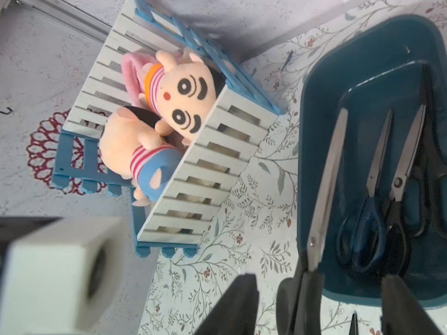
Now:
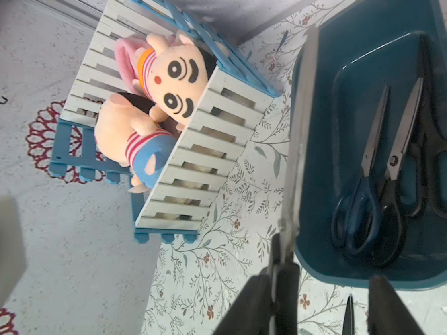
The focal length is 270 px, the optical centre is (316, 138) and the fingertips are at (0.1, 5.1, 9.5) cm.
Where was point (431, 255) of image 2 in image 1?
[434, 275]
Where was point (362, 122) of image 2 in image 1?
[366, 144]
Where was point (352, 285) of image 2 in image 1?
[357, 303]
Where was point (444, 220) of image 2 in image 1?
[446, 241]
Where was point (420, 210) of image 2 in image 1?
[423, 231]
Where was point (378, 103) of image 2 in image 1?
[382, 126]
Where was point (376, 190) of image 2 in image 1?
[381, 211]
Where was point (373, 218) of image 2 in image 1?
[378, 237]
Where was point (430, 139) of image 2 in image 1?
[432, 163]
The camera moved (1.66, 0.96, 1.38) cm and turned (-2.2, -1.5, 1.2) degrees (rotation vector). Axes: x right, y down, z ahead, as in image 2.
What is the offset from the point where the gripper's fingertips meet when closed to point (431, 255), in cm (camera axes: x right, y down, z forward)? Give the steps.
Match in image 1: (434, 275)
Lens distortion: small
Corrected for the turn = (434, 275) rotated by (2.2, 1.5, -1.2) degrees = (443, 261)
Parallax in x = 443 - 431 = 12 px
Pixels from centre = 443 - 316 = 127 px
Depth = (focal length · move right - pixels from centre · move ahead) / parallax = (270 · 1.66 - 127 · 1.38) / 12 = (448.2 - 175.26) / 12 = 272.94 / 12 = 22.7 cm
Right of the camera ≈ 9.8 cm
Down from the camera ≈ 9.2 cm
Offset = (right, down, depth) - fingertips = (9.8, 9.2, 22.7) - (0.1, 5.1, 9.5) = (9.7, 4.1, 13.2) cm
Between the fingers? no
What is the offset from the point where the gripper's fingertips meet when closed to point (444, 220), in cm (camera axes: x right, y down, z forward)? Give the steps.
Match in image 1: (446, 241)
Lens distortion: small
Corrected for the turn = (446, 241) rotated by (2.2, 1.5, -1.2) degrees = (455, 228)
Parallax in x = 455 - 444 = 11 px
Pixels from centre = 455 - 316 = 139 px
Depth = (focal length · move right - pixels from centre · move ahead) / parallax = (270 · 1.66 - 139 · 1.38) / 11 = (448.2 - 191.82) / 11 = 256.38 / 11 = 23.3 cm
Right of the camera ≈ 11.1 cm
Down from the camera ≈ 6.6 cm
Offset = (right, down, depth) - fingertips = (11.1, 6.6, 23.3) - (0.1, 5.1, 9.5) = (11.0, 1.5, 13.8) cm
Between the fingers? no
